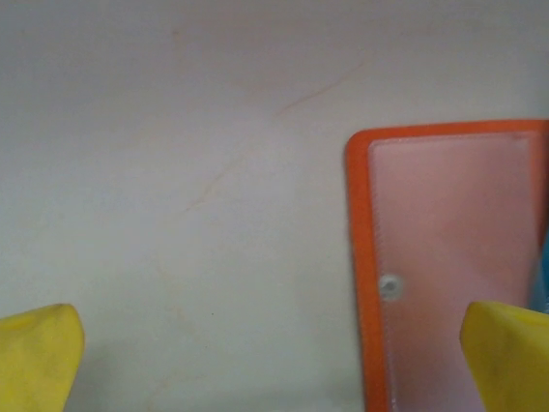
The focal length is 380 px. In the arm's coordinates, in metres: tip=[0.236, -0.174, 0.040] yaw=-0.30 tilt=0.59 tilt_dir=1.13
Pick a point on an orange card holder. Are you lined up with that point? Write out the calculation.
Orange card holder: at (451, 198)
Where the gripper would land: (261, 301)
Error right in the picture ~ 0.066 m
Error up in the picture ~ 0.033 m
Picture right, in the arm's axes = (cos(yaw), sin(yaw)) = (cos(-0.30), sin(-0.30)) = (0.955, -0.296)
Picture up, in the arm's axes = (-sin(yaw), cos(yaw)) = (0.296, 0.955)
Move = error right * picture right + error up * picture up = 0.066 * (0.955, -0.296) + 0.033 * (0.296, 0.955) = (0.073, 0.012) m
Goal = tip + move = (0.236, -0.174) + (0.073, 0.012) = (0.309, -0.162) m
Length of the move = sqrt(0.073**2 + 0.012**2) = 0.074 m
Lined up (within 0.02 m)? 0.074 >= 0.02, so no
